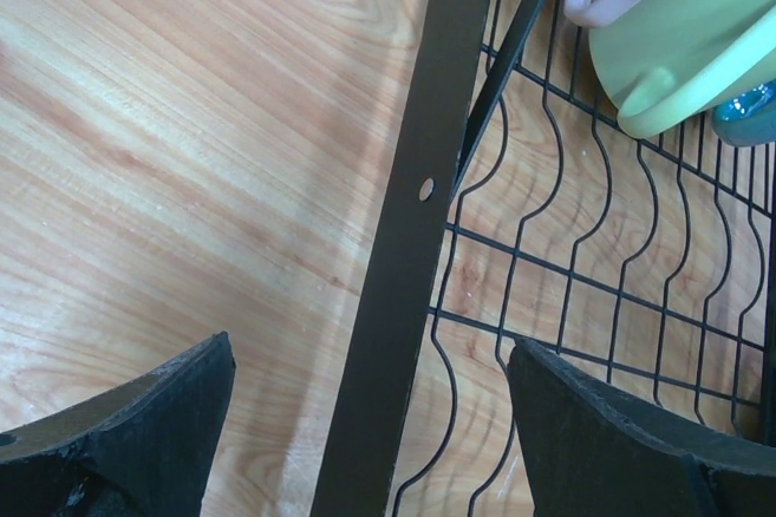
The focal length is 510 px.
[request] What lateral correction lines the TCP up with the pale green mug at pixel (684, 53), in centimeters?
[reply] 13.4 centimeters right
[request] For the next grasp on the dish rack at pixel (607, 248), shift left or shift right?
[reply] right
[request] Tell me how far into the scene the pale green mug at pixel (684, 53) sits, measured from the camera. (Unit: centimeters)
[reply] approx. 21.7 centimeters
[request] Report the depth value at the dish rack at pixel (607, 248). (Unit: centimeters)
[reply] approx. 29.6 centimeters
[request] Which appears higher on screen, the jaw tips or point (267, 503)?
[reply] the jaw tips
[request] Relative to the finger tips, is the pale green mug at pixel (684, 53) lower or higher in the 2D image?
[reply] higher
